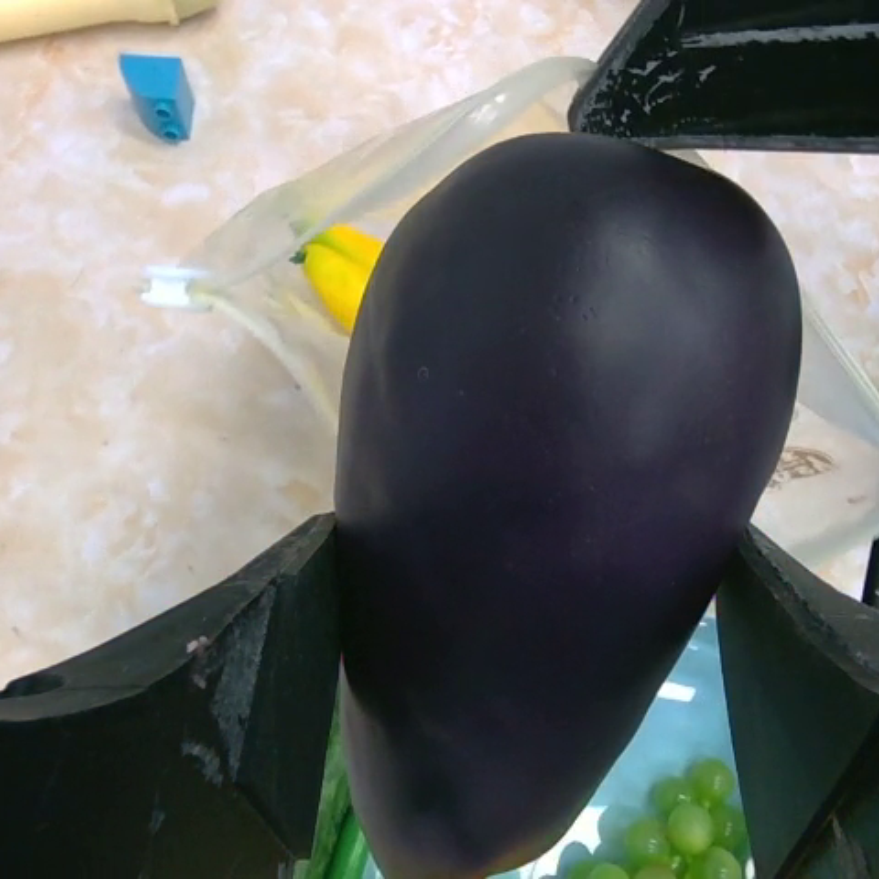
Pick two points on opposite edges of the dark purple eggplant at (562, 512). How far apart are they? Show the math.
Real span ≈ 6.5 cm
Edges: (335, 492), (742, 529)
Span in pixels = √((742 - 335)² + (529 - 492)²) = 409 px
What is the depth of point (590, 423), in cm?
10.6
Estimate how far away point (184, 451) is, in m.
0.38
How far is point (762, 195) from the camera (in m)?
0.49
